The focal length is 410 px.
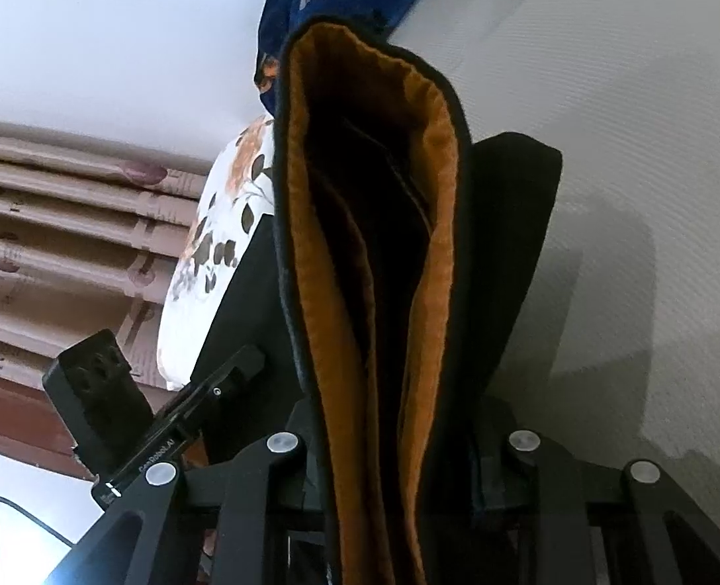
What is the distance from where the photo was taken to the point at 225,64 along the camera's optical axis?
677mm

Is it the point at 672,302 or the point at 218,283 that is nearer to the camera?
the point at 672,302

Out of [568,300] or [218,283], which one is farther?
[218,283]

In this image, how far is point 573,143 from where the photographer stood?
0.142 m

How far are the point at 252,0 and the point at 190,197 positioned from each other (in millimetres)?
647

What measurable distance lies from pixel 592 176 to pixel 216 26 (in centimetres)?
70.7

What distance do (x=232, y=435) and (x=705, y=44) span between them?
12.64 inches

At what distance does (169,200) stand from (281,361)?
956 mm

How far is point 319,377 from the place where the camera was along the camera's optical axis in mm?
72

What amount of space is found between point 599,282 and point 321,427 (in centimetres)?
10.9

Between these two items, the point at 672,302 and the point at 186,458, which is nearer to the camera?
the point at 672,302

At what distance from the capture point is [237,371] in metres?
0.248

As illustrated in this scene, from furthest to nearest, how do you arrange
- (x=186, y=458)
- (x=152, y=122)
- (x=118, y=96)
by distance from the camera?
1. (x=152, y=122)
2. (x=118, y=96)
3. (x=186, y=458)

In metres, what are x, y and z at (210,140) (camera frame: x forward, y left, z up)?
(0.946, 0.392, 0.380)

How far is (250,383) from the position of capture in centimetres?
25.0

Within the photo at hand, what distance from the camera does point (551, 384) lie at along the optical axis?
0.140 meters

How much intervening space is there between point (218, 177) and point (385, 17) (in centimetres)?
62.0

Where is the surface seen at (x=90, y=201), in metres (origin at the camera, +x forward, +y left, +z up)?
(0.923, 0.751, 0.228)

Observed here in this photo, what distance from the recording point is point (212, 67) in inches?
26.99

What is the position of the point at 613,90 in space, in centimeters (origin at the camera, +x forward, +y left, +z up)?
(12.1, -9.8, 7.7)

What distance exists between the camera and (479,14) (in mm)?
221

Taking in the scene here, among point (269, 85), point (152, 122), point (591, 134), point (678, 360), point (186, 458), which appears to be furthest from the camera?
point (152, 122)

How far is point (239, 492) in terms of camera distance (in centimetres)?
6.8
